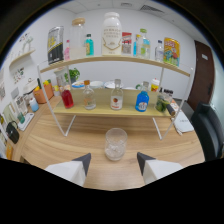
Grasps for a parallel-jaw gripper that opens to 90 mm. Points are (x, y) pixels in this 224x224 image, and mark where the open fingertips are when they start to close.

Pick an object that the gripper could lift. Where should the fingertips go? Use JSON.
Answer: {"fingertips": [[102, 140], [129, 142]]}

